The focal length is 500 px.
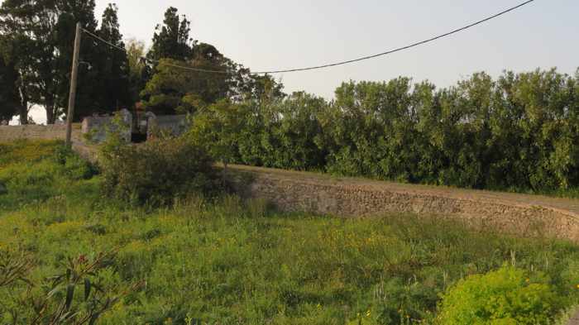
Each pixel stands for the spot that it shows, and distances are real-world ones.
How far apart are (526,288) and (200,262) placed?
187 inches

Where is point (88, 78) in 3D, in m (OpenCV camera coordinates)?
(-13.24, -5.55, 32.69)

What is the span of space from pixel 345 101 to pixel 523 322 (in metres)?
10.9

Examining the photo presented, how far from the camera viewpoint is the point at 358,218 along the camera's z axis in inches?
439

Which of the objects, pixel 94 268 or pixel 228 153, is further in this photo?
pixel 228 153

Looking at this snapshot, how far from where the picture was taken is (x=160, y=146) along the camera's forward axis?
14453 millimetres

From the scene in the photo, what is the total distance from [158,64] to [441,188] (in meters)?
26.2

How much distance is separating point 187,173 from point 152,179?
37.2 inches

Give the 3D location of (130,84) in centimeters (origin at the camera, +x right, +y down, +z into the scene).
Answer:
(-1198, -585, 3741)

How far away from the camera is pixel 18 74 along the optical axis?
32.9 metres

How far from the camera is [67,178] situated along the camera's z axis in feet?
56.1

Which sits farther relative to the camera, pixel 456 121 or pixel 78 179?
pixel 78 179

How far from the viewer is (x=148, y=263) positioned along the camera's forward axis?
7840 mm

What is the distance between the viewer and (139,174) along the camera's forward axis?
44.8 ft

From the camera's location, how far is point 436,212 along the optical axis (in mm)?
10422

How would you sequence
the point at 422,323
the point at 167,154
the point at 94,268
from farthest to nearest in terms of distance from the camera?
the point at 167,154 > the point at 422,323 > the point at 94,268

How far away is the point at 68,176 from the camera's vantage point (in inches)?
681

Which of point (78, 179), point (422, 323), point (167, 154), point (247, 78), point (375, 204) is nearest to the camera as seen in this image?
point (422, 323)

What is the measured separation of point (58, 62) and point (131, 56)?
533 inches

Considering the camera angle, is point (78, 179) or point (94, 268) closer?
point (94, 268)

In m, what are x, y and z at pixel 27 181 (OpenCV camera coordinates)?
(-8.92, 0.65, 16.94)

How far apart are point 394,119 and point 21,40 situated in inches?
1101

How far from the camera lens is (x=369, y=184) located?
1201 cm
